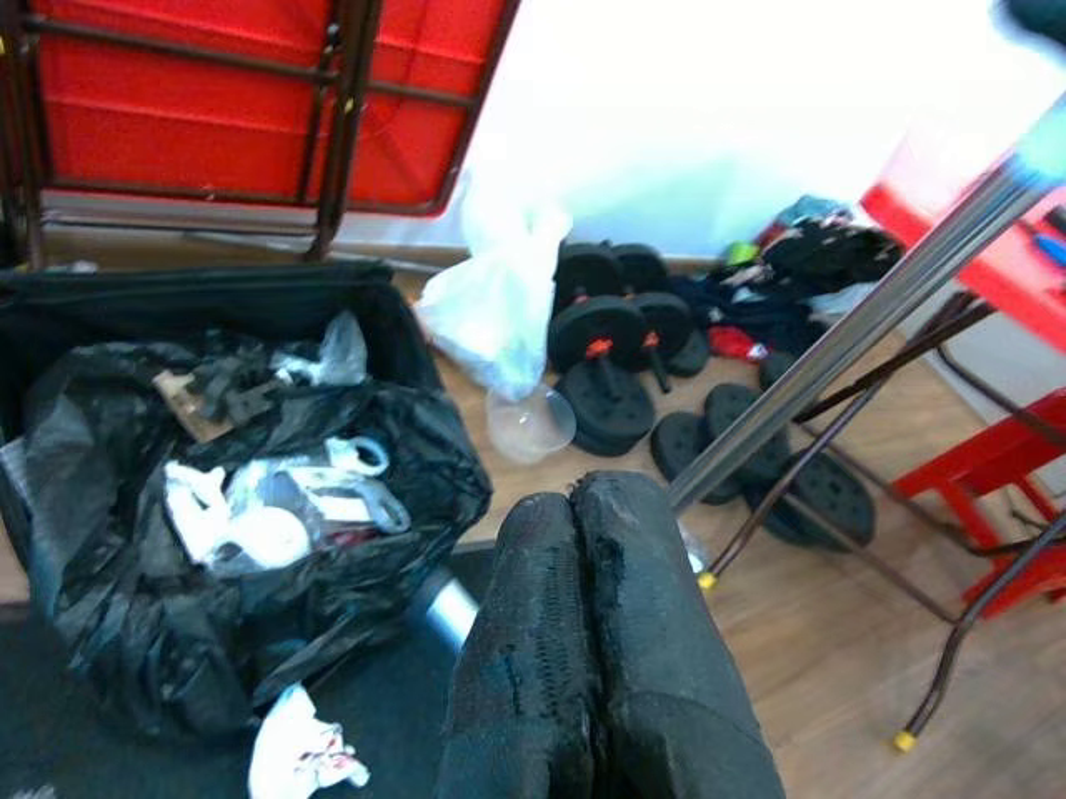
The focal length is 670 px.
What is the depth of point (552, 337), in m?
1.20
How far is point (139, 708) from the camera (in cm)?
59.5
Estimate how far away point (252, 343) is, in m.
0.83
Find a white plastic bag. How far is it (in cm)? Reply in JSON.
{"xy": [483, 308], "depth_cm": 114.9}
